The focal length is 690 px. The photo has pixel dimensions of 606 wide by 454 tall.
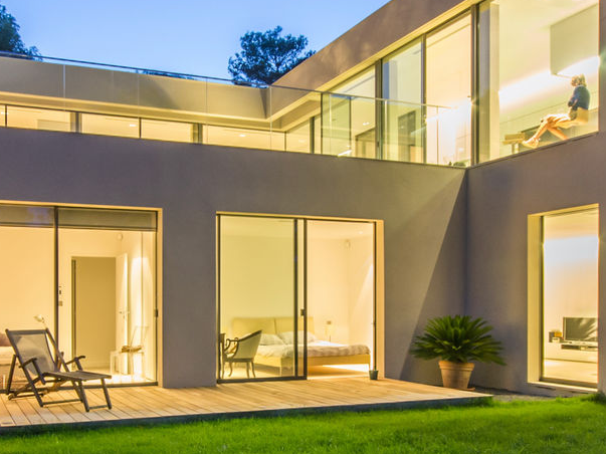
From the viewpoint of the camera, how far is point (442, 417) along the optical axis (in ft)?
23.4

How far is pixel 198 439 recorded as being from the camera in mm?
5740

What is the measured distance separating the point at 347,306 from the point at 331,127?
9.12 ft

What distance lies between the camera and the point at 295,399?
317 inches

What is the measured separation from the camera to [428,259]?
11.0 meters

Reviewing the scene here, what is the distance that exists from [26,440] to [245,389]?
363 centimetres

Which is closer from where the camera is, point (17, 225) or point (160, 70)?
point (17, 225)

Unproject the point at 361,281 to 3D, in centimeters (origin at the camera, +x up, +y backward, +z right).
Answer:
(-90, -1068, 88)

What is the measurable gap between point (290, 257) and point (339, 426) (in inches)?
159

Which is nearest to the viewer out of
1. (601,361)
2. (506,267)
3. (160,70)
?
(601,361)

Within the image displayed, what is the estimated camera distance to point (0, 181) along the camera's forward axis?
850 centimetres

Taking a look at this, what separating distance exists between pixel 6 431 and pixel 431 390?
527 centimetres

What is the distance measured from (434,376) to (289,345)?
2281 mm

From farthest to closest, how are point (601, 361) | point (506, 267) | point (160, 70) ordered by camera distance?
1. point (160, 70)
2. point (506, 267)
3. point (601, 361)

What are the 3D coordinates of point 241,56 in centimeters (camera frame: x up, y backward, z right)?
(833, -3675, -321)

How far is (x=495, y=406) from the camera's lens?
320 inches

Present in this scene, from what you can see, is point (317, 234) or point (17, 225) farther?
point (317, 234)

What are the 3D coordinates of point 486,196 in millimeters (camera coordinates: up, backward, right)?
(395, -11024, 2816)

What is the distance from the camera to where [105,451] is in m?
5.24

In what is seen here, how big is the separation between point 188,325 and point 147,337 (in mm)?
633

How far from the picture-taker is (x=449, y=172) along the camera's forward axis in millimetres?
11406

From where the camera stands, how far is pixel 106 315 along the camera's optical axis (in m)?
9.59
